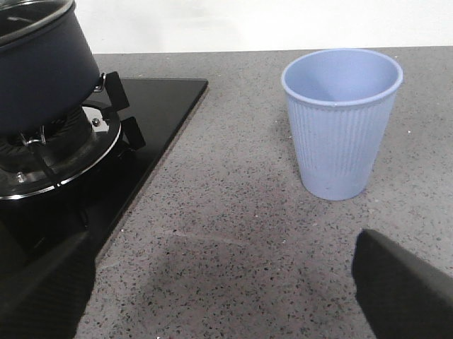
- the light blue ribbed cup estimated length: 4.8 inches
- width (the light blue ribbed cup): 3.0 inches
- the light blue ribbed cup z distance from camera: 9.1 inches
